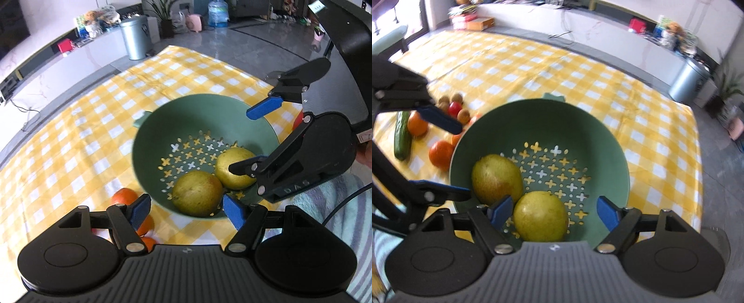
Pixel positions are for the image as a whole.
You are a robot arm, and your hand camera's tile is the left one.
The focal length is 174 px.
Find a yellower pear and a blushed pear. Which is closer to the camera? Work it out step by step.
Yellower pear: at (228, 157), depth ≈ 23.1 cm
Blushed pear: at (198, 190), depth ≈ 20.2 cm
Depths: 20.2 < 23.1
Answer: blushed pear
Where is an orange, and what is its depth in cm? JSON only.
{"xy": [123, 196], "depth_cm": 22.7}
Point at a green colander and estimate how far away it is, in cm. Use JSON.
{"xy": [149, 149], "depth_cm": 25.5}
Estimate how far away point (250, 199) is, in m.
0.20
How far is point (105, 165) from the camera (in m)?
0.30
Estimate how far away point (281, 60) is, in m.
1.30
